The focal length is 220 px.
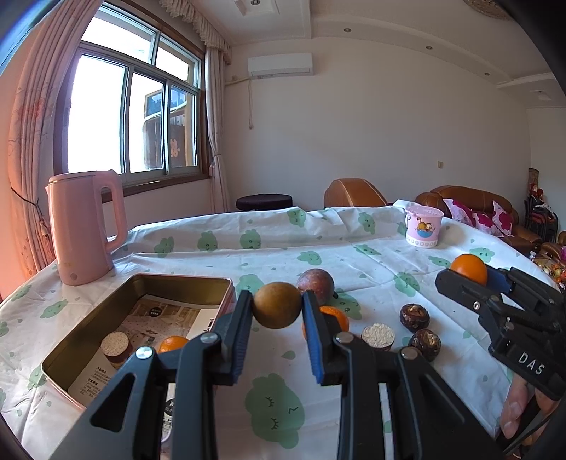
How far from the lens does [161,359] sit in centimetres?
6.7

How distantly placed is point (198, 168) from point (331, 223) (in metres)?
2.083

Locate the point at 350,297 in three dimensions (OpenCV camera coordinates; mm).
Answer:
(100, 75, 274)

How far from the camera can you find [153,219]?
4.738 ft

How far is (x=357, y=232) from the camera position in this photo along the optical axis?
48.5cm

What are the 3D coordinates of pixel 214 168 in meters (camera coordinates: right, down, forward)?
(-0.701, -0.817, 2.252)

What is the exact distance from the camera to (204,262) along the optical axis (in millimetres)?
380

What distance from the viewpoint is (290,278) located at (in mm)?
329

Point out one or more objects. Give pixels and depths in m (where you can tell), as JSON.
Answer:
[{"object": "pink cartoon cup", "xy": [423, 226], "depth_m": 0.411}, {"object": "purple-brown fruit", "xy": [315, 286]}, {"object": "pink kettle", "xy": [84, 226]}, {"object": "round brown fruit", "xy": [277, 310], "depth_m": 0.106}, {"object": "open tin box", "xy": [88, 333]}]

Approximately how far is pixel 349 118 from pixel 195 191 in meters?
1.948

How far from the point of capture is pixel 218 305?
0.854 feet

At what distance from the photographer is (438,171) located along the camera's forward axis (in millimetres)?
2150

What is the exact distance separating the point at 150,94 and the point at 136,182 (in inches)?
32.27

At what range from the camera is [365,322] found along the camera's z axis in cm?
22.5

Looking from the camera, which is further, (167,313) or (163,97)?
(163,97)

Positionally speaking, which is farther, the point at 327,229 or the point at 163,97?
the point at 163,97

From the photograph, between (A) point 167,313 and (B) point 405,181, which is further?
(B) point 405,181

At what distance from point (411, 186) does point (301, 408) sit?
9.449ft
